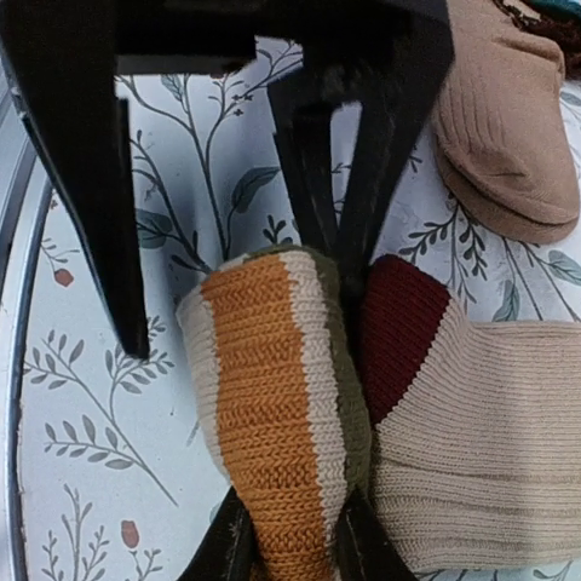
Which way, left or right, should the brown sock at (x=499, y=127) be dragged across the image to reach the floral cloth at (x=122, y=484)?
Answer: Left
Seen from the camera, does the floral cloth at (x=122, y=484) appear farther or closer than the brown sock at (x=499, y=127)?
Answer: Closer
As seen in this image, should the gripper go up or down to move toward the brown sock at (x=499, y=127)?
Answer: Up
Should the floral cloth at (x=122, y=484) go down or up in the frame in order to reach the brown sock at (x=499, y=127)?
Answer: Up
